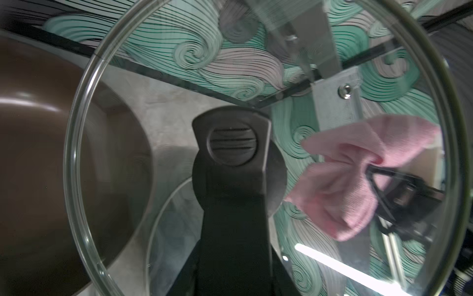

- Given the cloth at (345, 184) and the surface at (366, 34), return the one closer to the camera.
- Should be the cloth at (345, 184).
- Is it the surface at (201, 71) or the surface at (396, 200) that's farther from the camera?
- The surface at (201, 71) is farther.
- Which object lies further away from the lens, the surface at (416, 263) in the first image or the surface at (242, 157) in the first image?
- That would be the surface at (416, 263) in the first image.
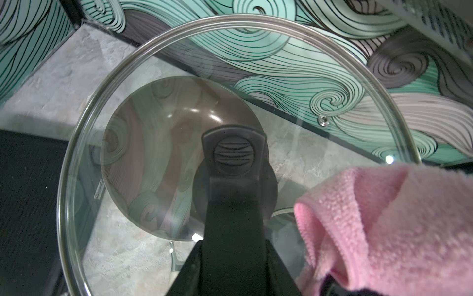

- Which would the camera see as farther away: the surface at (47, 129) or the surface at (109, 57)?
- the surface at (109, 57)
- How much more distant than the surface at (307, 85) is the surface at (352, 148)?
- by 4 inches
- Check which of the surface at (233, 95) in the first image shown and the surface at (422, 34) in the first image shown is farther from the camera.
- The surface at (233, 95) in the first image shown is farther.
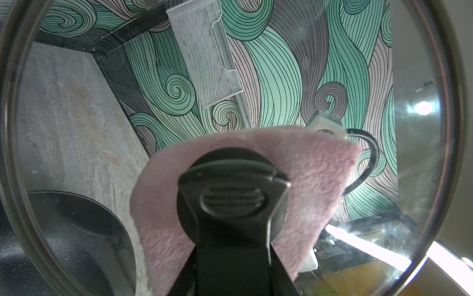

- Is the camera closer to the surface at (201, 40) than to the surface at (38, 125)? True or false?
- False.
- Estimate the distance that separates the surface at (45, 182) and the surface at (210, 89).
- Estimated: 20 inches.
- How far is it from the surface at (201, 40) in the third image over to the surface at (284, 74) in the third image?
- Close to 12 inches.
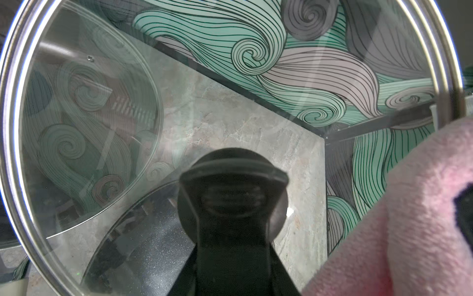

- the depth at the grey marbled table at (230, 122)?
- Estimated at 19 inches.
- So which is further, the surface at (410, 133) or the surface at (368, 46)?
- The surface at (410, 133), it's more distant.
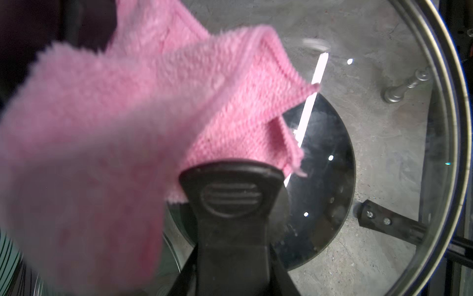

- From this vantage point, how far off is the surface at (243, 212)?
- The depth is 3 inches.
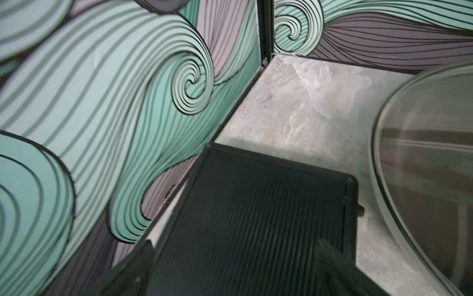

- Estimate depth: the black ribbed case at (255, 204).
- The depth is 8 inches.
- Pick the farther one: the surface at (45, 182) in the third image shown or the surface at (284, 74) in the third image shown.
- The surface at (284, 74) in the third image shown is farther.
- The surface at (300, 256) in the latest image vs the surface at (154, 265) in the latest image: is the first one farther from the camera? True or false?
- False.
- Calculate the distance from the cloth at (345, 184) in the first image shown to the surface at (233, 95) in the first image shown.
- 24 inches
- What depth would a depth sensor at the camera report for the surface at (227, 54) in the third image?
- 23 inches, roughly.
